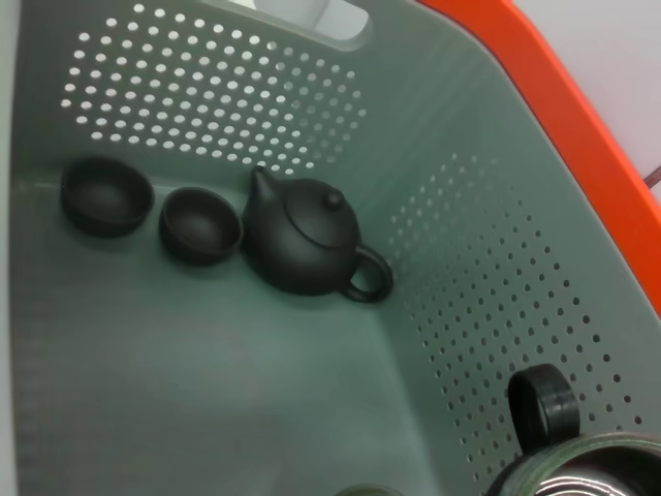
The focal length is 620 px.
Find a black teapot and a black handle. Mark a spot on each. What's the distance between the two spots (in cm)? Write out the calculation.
Black teapot: pixel (304, 247), depth ≈ 36.1 cm
Black handle: pixel (368, 255), depth ≈ 38.8 cm
Offset in the image plane ≈ 3.9 cm
Depth offset = 38.8 − 36.1 = 2.7 cm
Straight-line distance = √(offset in the image plane² + depth offset²) = √(3.9² + 2.7²) = 4.7 cm
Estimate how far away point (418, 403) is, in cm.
37.9
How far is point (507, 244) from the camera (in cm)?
33.1
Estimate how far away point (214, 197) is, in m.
0.382
